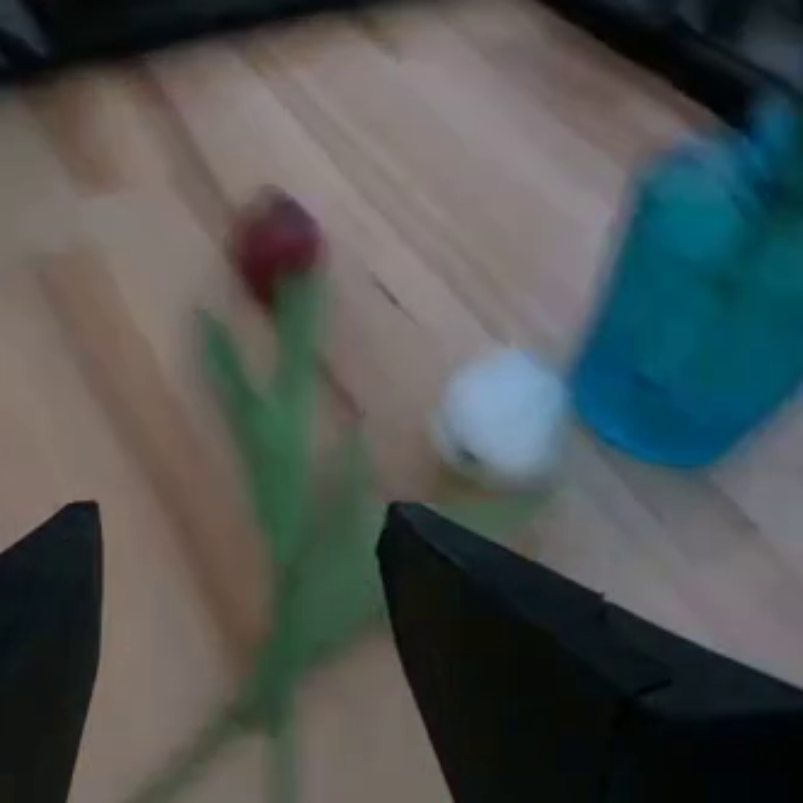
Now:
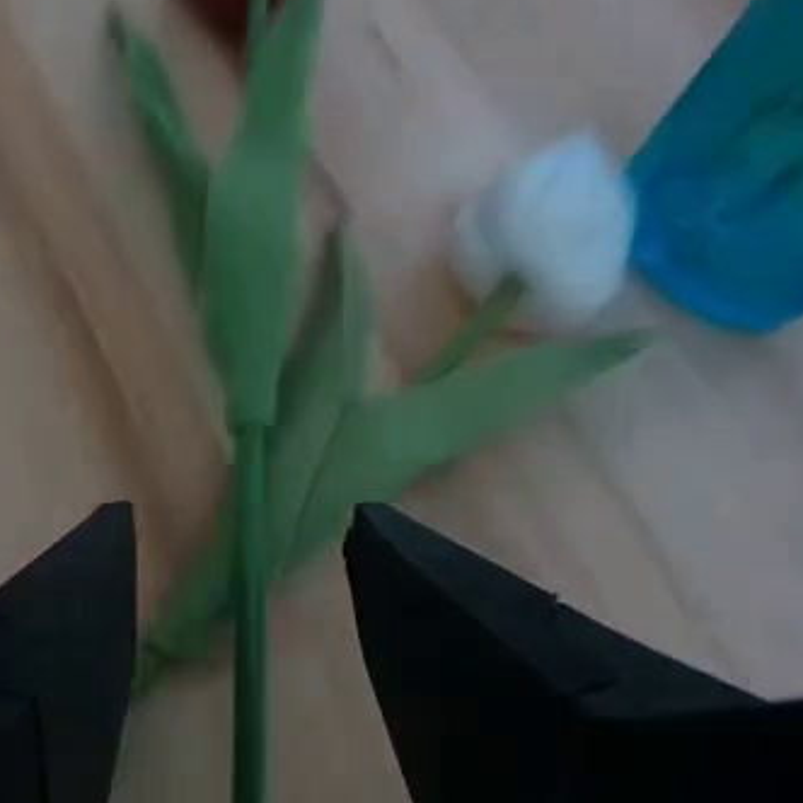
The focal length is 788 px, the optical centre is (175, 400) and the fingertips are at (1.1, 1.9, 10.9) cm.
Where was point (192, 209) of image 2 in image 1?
[243, 422]
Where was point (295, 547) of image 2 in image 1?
[325, 645]
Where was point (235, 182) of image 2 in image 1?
[279, 403]
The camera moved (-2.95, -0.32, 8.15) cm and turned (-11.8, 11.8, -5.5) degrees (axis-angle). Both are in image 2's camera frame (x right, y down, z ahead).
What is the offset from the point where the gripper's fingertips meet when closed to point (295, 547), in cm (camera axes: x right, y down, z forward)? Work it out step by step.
Same point in image 1: (325, 645)
Lens distortion: small
Without the rotation = (325, 645) rotated by (11.8, -11.8, 5.5) degrees = (143, 478)
Disparity in x = 143 - 295 = -152 px
Pixels from centre = 143 - 175 = -32 px
Depth = (focal length * move right - pixels from centre * move ahead) / disparity = (788 * (-2.95) - (-32) * 8.15) / (-152) = (-2324.6 - (-260.8)) / (-152) = -2063.8 / (-152) = 13.6 cm
Right of the camera = (x - centre x) * depth / focal length = (295 - 175) * 13.6 / 788 = 2.1 cm
Down from the camera = (y - centre y) * depth / focal length = (547 - 400) * 13.6 / 788 = 2.5 cm
Offset = (right, down, depth) - fingertips = (2.1, 2.5, 13.6) - (1.1, 1.9, 10.9) = (1.0, 0.6, 2.7) cm
Between the fingers? no
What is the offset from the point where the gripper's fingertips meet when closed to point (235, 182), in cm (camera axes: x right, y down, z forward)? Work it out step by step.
Same point in image 1: (279, 403)
Lens distortion: small
Without the rotation = (279, 403) rotated by (11.8, -11.8, 5.5) degrees = (123, 241)
Disparity in x = 123 - 235 = -112 px
Pixels from centre = 123 - 175 = -52 px
Depth = (focal length * move right - pixels from centre * move ahead) / disparity = (788 * (-2.95) - (-52) * 8.15) / (-112) = (-2324.6 - (-423.8)) / (-112) = -1900.8 / (-112) = 17.0 cm
Right of the camera = (x - centre x) * depth / focal length = (235 - 175) * 17.0 / 788 = 1.3 cm
Down from the camera = (y - centre y) * depth / focal length = (182 - 400) * 17.0 / 788 = -4.7 cm
Offset = (right, down, depth) - fingertips = (1.3, -4.7, 17.0) - (1.1, 1.9, 10.9) = (0.2, -6.6, 6.1) cm
Between the fingers? no
